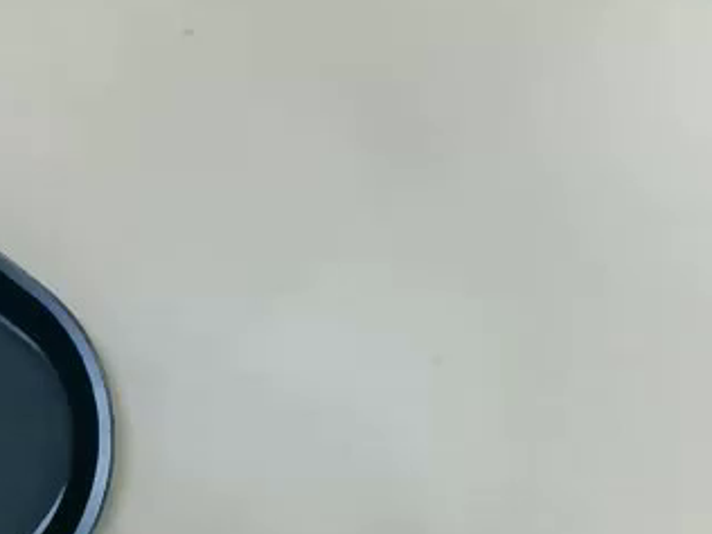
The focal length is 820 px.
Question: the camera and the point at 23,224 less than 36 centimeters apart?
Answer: yes

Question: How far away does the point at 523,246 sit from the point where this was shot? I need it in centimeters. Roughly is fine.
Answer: 28 centimeters

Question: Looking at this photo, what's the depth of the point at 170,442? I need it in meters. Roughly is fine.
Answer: 0.24 meters

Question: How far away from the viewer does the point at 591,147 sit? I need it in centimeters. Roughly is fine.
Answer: 30 centimeters

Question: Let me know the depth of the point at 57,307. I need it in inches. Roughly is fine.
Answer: 9 inches

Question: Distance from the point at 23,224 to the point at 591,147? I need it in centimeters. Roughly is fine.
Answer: 20 centimeters

